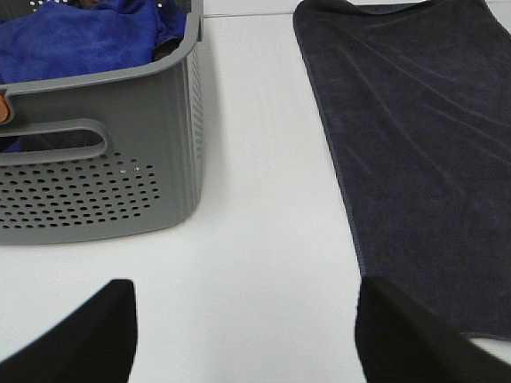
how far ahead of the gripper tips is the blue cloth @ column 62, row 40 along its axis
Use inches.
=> About 15.0 in.
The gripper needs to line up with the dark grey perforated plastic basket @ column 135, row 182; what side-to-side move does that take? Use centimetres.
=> It comes to 8.7 cm to the left.
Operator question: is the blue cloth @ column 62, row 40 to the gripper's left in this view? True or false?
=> true
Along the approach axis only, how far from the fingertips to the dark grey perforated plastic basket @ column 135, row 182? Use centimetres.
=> I'd say 24.2 cm.
